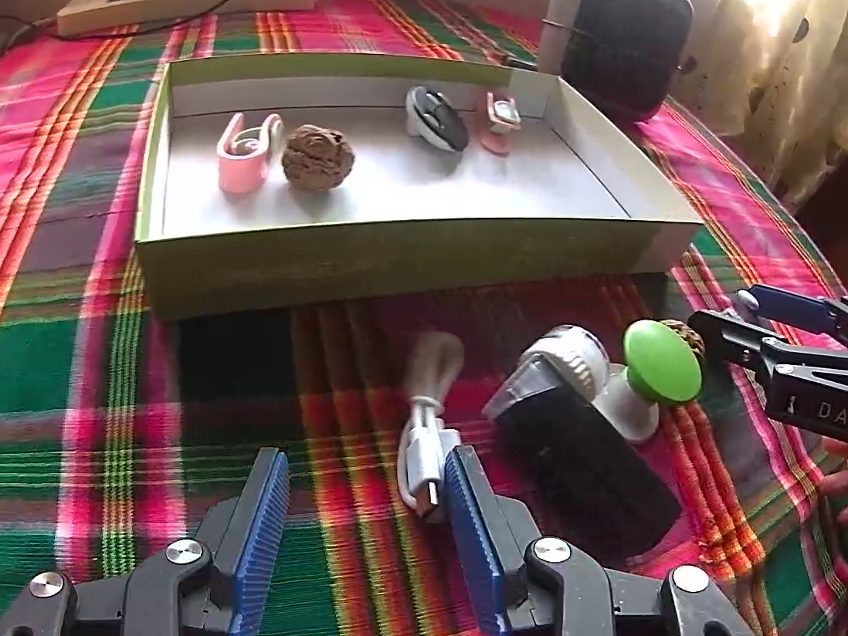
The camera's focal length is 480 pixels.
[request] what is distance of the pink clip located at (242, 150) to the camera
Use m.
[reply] Approx. 0.20 m.
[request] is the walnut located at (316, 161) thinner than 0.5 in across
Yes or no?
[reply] No.
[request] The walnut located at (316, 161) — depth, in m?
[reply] Approx. 0.19 m.
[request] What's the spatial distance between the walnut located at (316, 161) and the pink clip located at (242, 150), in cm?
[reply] Approx. 4 cm.
